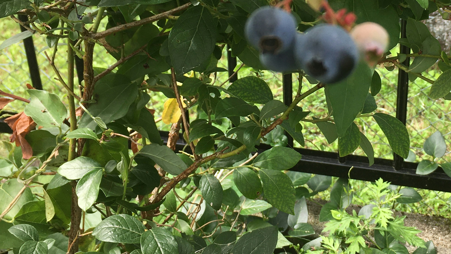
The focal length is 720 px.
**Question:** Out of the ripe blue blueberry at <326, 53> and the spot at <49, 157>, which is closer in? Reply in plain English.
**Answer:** Out of the ripe blue blueberry at <326, 53> and the spot at <49, 157>, closest to the camera is the ripe blue blueberry at <326, 53>.

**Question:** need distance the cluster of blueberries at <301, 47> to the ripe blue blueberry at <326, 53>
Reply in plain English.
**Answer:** The 3D distance between the cluster of blueberries at <301, 47> and the ripe blue blueberry at <326, 53> comes to 0.9 centimeters.

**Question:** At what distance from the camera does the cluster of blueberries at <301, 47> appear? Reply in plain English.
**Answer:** The camera is separated from the cluster of blueberries at <301, 47> by 20.2 centimeters.

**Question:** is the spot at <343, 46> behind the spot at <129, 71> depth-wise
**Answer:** no

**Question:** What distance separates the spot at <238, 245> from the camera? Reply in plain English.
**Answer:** The scene depth at the spot at <238, 245> is 46.9 centimeters.

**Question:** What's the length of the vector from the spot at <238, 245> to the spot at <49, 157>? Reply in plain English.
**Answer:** The real-world distance between the spot at <238, 245> and the spot at <49, 157> is approximately 14.4 centimeters.

